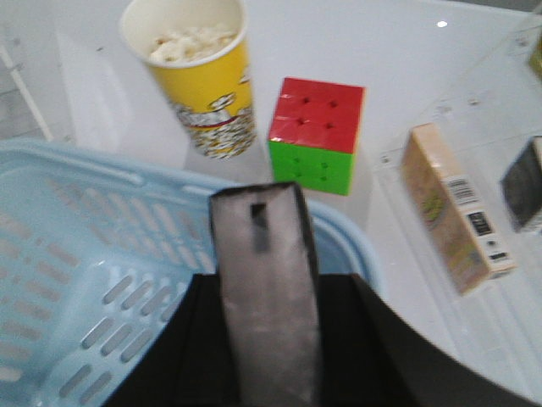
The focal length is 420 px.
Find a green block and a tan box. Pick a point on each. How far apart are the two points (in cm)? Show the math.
Green block: pixel (318, 169), depth: about 44.1 cm
Tan box: pixel (475, 253), depth: about 35.9 cm
Difference across the image: about 14.6 cm
Depth difference = 44.1 - 35.9 = 8.2 cm
Straight-line distance = sqrt(difference across the image^2 + depth difference^2) = sqrt(14.6^2 + 8.2^2) = 16.7 cm
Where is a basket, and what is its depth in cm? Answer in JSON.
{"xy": [106, 237], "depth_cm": 41.9}
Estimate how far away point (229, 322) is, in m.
0.092
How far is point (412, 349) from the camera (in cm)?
8.2
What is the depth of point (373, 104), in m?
0.541
